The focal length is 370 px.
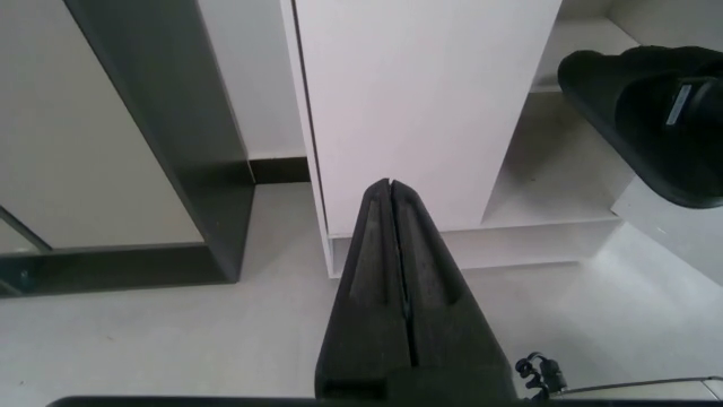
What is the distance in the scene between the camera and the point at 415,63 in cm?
39.0

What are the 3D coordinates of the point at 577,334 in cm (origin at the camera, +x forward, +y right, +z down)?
(62.9, 37.4, 21.5)

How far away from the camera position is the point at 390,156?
0.49m

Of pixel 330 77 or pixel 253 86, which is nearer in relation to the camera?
pixel 330 77

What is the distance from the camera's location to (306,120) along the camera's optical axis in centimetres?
43.6

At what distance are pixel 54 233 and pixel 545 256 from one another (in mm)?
827

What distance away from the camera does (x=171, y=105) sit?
0.49 metres

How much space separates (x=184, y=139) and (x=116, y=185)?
0.11 meters

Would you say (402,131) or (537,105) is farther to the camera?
(537,105)

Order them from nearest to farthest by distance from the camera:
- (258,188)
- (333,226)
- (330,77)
(330,77) → (333,226) → (258,188)

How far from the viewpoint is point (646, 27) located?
50.9cm

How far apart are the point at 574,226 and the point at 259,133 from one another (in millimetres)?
649

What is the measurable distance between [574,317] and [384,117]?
50.7 centimetres

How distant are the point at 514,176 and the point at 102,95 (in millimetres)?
619

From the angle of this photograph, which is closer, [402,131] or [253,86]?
[402,131]

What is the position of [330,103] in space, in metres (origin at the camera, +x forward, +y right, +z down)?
(0.421, -0.035, -0.121)

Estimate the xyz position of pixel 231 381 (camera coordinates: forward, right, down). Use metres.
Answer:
(0.592, -0.210, 0.278)

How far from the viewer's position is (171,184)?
0.50m

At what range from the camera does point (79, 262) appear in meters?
0.69

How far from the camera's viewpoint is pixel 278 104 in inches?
28.91

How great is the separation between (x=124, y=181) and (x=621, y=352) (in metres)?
0.81

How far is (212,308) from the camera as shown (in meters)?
0.67

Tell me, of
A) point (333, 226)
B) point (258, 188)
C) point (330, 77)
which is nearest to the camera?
point (330, 77)
